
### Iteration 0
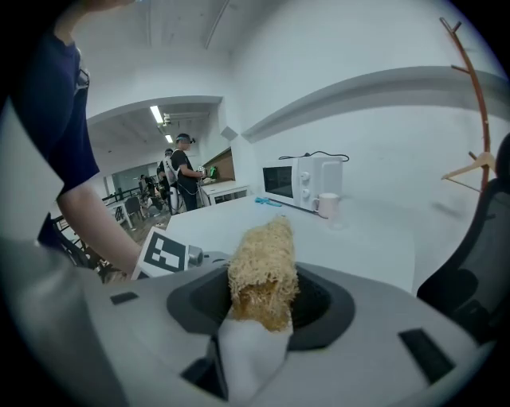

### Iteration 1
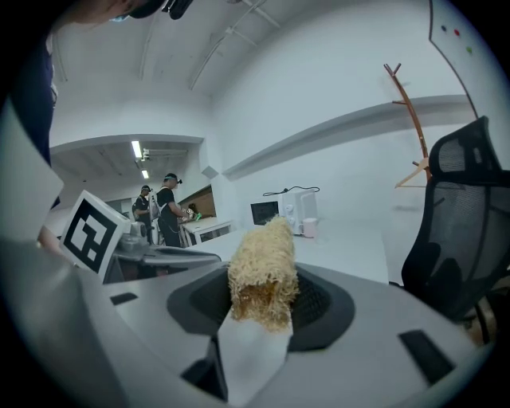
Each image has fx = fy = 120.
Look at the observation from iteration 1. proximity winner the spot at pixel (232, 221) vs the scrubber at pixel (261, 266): The scrubber at pixel (261, 266)
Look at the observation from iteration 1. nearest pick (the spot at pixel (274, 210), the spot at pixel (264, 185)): The spot at pixel (274, 210)
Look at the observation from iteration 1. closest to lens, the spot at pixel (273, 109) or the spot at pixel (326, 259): The spot at pixel (326, 259)
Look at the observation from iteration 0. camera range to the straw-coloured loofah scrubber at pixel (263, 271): 8.0 centimeters
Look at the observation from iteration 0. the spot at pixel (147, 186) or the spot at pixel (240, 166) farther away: The spot at pixel (147, 186)
